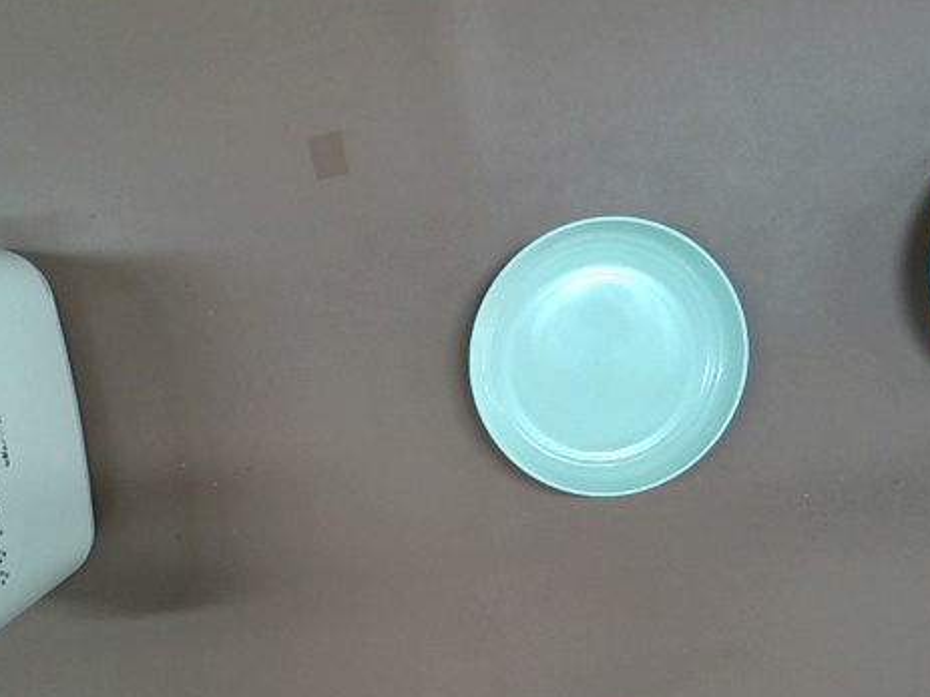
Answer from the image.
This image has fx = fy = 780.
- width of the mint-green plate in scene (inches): 7.9
